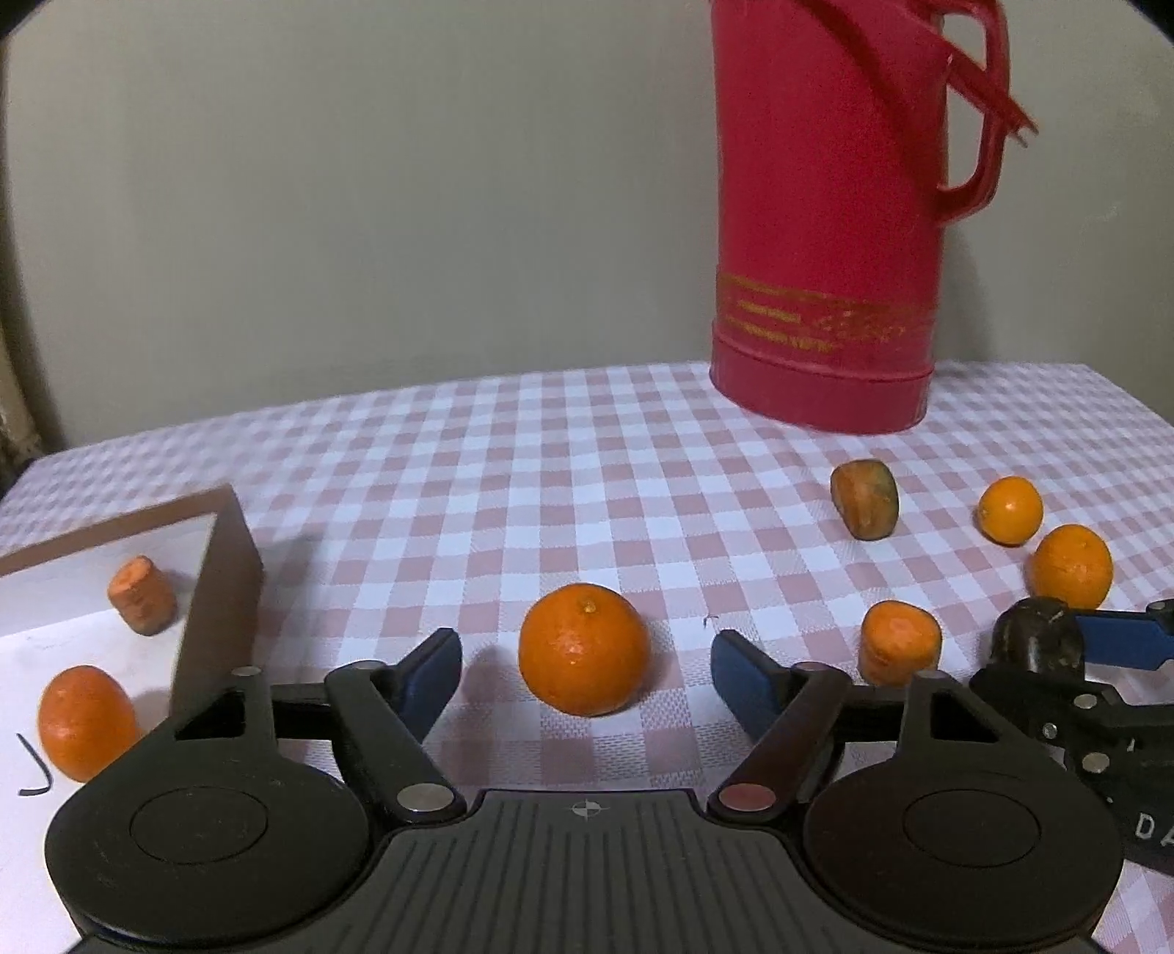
Measured across, the orange near (585, 650) comes to 0.04 m.
Measured from the camera, the orange near (585, 650) is 0.14 m away.
